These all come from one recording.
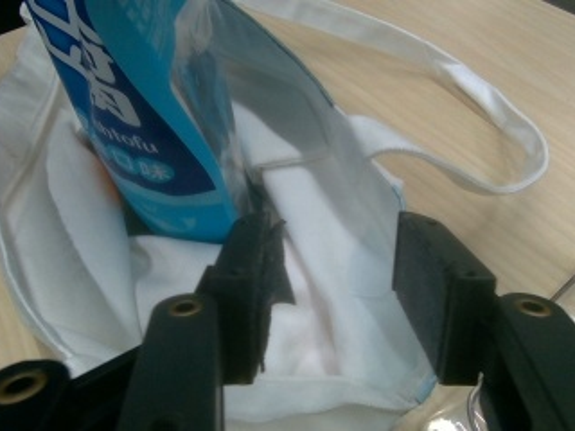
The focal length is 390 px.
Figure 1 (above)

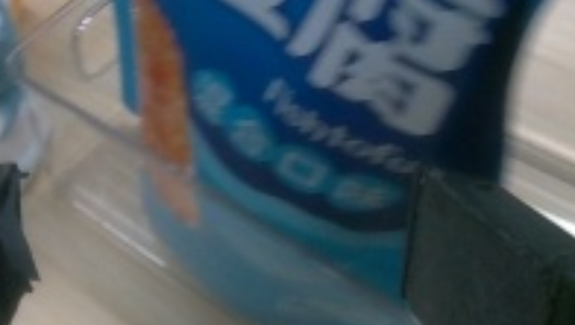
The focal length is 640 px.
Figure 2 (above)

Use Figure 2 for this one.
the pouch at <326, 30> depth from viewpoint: 13.6 centimeters.
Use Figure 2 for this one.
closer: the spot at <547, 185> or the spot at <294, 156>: The spot at <294, 156>.
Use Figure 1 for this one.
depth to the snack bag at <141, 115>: 14.8 centimeters.
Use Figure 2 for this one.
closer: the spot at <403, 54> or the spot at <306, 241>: The spot at <403, 54>.
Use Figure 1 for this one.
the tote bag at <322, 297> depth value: 18.0 centimeters.
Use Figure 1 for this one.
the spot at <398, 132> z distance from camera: 29.2 centimeters.
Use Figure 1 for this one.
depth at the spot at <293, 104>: 21.4 centimeters.
